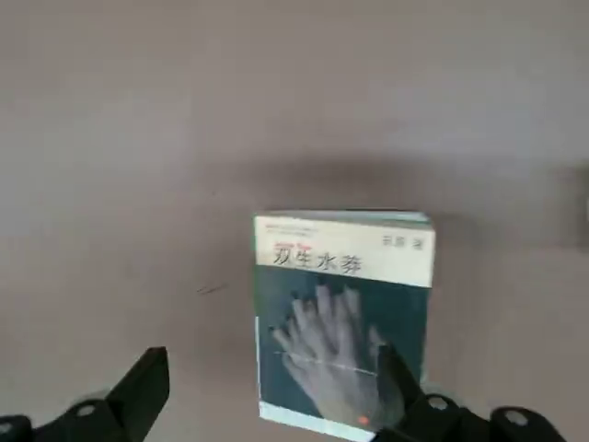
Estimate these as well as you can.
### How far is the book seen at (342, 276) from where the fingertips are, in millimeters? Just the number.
185

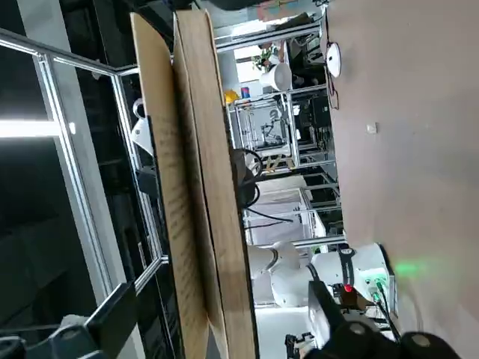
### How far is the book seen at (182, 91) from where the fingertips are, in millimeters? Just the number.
134

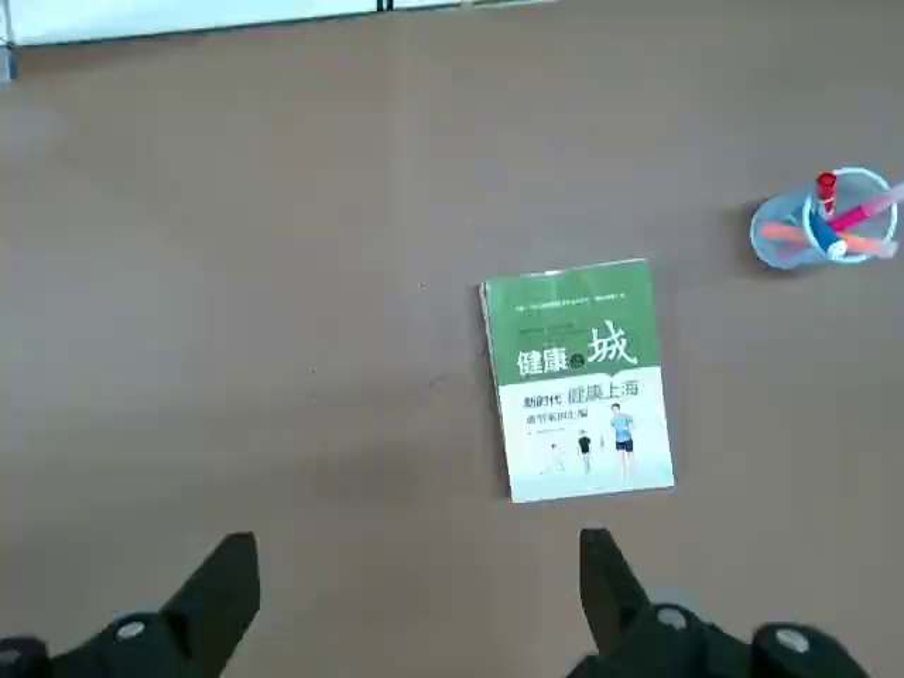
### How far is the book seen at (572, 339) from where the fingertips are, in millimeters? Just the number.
442

